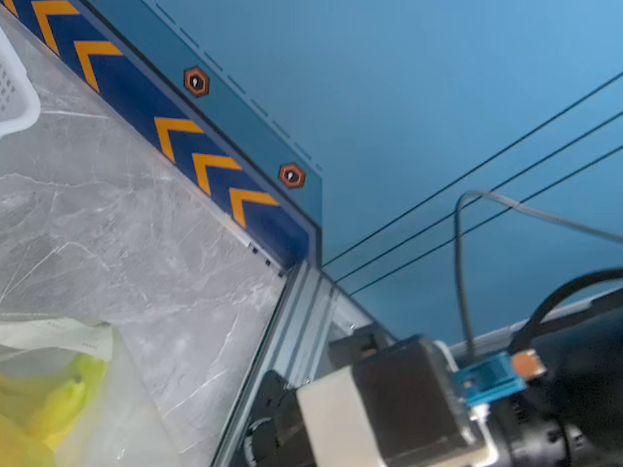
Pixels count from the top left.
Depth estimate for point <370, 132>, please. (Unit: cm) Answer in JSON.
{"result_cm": 64.6}
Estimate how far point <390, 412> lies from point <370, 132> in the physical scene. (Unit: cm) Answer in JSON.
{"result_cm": 53.9}
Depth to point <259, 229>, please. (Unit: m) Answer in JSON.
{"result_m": 0.804}
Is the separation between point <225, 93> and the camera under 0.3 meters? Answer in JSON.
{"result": false}
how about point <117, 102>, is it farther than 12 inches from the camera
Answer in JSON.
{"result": true}
